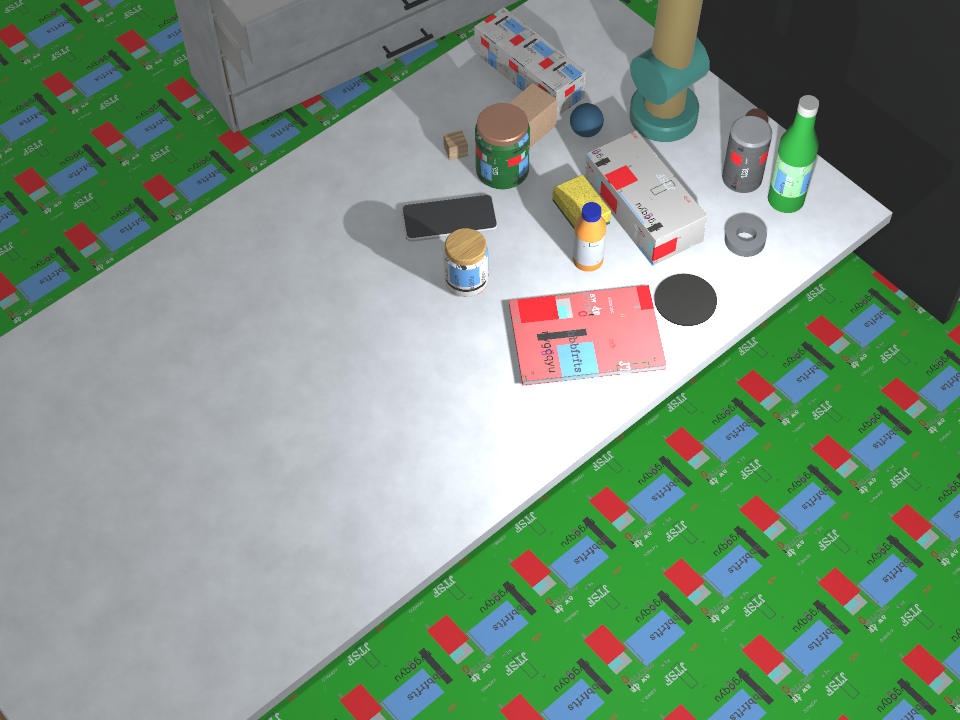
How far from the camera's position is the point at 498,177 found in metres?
2.589

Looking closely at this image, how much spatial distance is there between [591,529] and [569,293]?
2.166 ft

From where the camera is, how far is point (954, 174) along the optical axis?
2960mm

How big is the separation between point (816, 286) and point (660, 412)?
45.6 centimetres

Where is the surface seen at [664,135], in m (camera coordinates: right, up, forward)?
(0.307, 0.373, 2.654)

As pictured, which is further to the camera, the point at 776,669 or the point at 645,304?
the point at 776,669

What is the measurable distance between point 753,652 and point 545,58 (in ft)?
3.665

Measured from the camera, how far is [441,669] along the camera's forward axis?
9.378 ft

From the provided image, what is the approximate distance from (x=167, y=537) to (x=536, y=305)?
2.175 feet

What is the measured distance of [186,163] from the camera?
137.95 inches

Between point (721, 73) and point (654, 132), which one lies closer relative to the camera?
point (654, 132)

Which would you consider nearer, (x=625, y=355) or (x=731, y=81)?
(x=625, y=355)

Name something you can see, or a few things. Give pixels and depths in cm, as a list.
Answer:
- cube (455, 145): 263.1 cm

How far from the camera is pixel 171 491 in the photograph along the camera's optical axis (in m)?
2.322

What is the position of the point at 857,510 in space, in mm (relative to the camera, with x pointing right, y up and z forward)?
(715, -285, 3023)

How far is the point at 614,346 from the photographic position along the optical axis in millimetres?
2436

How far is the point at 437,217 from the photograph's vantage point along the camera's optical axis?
8.465 ft

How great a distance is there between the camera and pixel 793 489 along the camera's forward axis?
3049 mm
